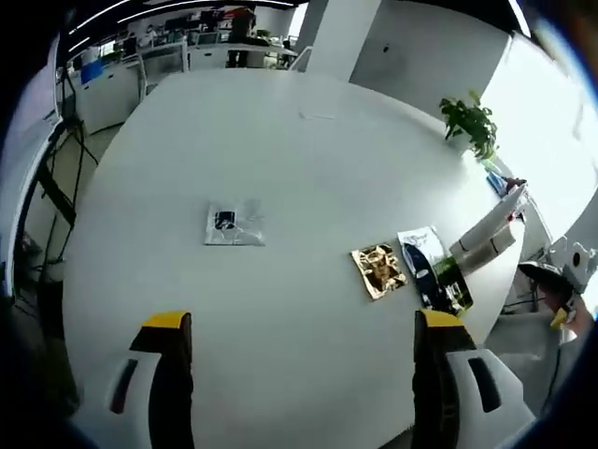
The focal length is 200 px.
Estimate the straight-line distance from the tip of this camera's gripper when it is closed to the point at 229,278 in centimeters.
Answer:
8.7

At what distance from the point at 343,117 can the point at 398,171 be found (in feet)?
0.76

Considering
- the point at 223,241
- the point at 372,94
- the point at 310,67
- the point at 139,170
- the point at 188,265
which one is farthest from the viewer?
the point at 310,67

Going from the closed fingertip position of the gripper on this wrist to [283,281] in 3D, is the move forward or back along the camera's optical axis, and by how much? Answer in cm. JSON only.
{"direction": "forward", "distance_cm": 6.5}

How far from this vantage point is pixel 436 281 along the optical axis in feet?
0.74

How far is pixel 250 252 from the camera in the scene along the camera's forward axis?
199mm

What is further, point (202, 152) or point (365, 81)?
point (365, 81)

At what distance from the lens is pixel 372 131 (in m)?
0.47

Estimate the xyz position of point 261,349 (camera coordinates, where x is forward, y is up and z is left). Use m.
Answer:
(0.146, -0.109, 0.037)

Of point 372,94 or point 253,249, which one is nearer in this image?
point 253,249

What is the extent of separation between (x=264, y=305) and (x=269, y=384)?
7.7 centimetres

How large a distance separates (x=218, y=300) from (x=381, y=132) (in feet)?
1.84

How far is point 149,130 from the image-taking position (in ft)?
0.93

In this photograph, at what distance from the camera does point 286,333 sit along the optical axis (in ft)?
0.53

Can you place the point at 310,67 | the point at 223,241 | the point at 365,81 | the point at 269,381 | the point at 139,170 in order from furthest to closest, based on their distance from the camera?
the point at 365,81 → the point at 310,67 → the point at 139,170 → the point at 223,241 → the point at 269,381

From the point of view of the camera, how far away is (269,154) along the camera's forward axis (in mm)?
300

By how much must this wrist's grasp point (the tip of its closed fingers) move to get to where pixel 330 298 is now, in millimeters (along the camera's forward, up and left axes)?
(65, -25, -30)

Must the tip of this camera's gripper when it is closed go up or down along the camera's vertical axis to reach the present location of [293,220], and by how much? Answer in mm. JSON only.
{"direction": "up", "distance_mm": 55}

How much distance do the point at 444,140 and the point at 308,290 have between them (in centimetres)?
104.1

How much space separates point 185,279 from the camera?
0.16 m

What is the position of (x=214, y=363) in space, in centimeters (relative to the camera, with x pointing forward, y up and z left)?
(12.7, -12.0, 7.7)

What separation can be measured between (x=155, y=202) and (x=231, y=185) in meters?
0.11

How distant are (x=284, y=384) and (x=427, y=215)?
0.34 m

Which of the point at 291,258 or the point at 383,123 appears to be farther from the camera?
the point at 383,123

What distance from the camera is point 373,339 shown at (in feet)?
0.56

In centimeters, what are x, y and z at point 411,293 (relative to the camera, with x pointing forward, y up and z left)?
(21.2, -8.7, -13.7)

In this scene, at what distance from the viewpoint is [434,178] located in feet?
1.39
